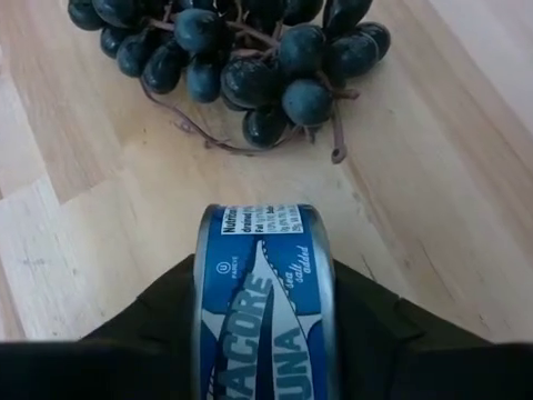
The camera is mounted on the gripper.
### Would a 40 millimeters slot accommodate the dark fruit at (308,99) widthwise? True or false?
true

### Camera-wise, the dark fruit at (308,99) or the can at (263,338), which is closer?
the can

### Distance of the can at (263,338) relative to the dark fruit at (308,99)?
approx. 0.086 meters

